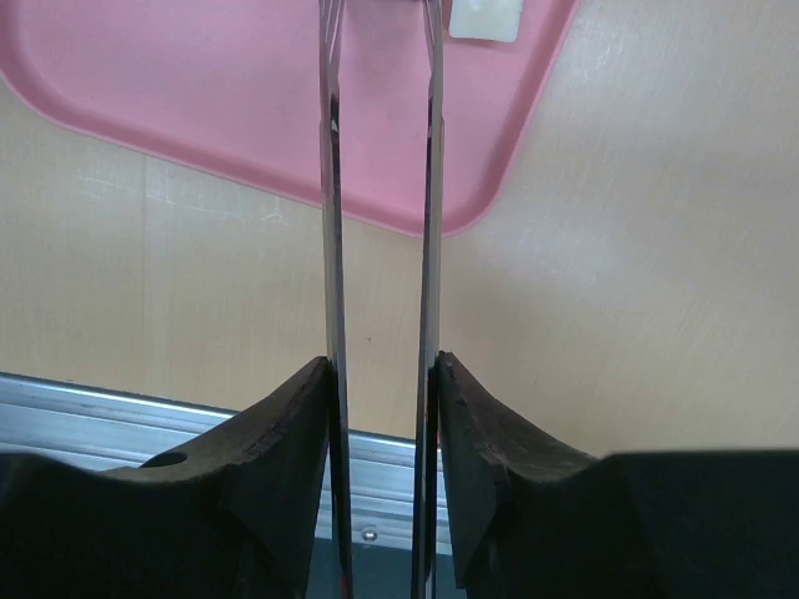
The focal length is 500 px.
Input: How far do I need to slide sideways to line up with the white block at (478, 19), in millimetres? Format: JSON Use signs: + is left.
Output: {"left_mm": -35}
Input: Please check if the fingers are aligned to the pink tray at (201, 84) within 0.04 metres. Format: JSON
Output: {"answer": false}
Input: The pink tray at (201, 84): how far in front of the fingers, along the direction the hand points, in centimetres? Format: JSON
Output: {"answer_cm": 12.5}
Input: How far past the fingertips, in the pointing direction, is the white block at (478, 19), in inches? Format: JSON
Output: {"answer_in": 4.8}
